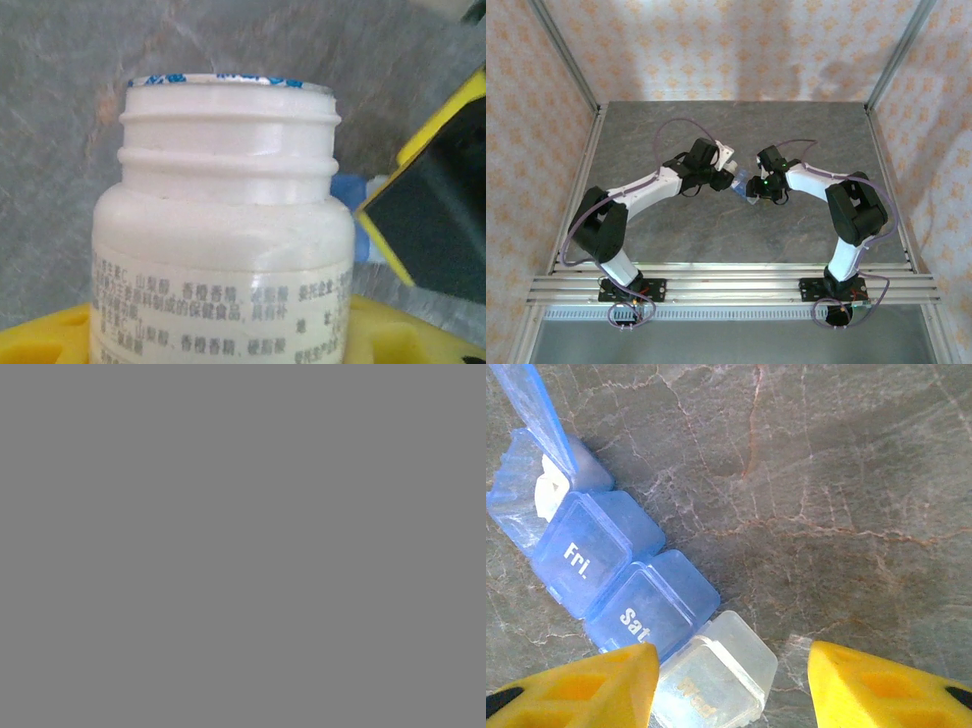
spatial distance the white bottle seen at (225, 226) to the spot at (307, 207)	1.4 centimeters.
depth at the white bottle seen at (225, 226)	5.4 centimeters.
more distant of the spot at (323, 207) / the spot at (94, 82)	The spot at (94, 82).
